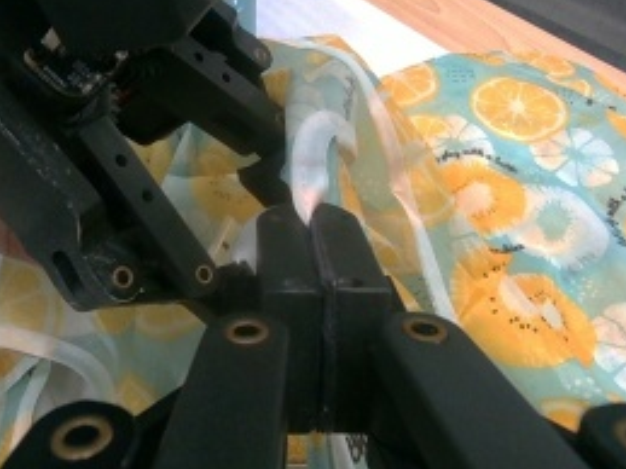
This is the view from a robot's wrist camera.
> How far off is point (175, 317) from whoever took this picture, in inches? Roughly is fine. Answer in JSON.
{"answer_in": 8}
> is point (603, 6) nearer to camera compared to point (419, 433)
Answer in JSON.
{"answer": false}
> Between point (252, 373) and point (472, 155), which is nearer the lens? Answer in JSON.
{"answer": "point (252, 373)"}
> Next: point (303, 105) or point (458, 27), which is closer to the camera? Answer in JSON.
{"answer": "point (303, 105)"}
